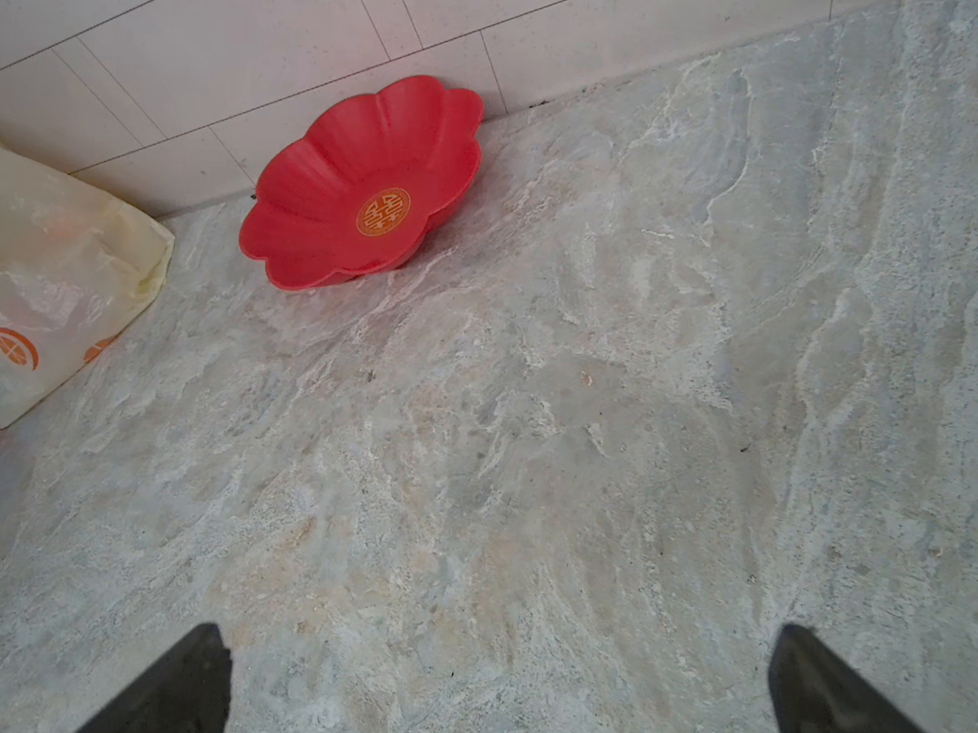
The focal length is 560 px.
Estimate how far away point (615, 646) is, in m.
0.30
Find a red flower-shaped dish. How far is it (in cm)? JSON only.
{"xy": [363, 184], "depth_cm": 59.0}
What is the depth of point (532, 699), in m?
0.30
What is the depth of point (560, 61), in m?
0.56
